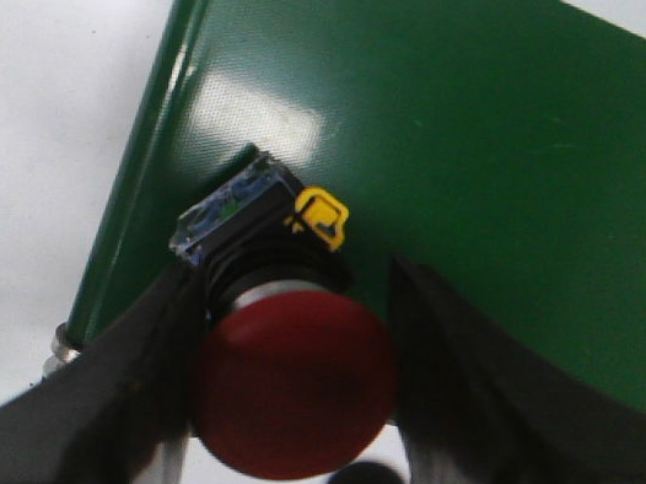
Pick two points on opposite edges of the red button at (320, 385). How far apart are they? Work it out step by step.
Real size ≈ 3.8 cm
Edge pixels: (193, 385), (397, 385)
Apparent size = 397 - 193 = 204 px
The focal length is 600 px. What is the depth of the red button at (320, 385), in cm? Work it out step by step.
Depth = focal length * real size / apparent size = 600 * 3.8 / 204 = 11.2 cm
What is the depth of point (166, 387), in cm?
9.3
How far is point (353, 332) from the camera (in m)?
0.11
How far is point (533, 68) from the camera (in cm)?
19.6
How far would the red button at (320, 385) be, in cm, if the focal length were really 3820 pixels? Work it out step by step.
Depth = focal length * real size / apparent size = 3820 * 3.8 / 204 = 71.2 cm
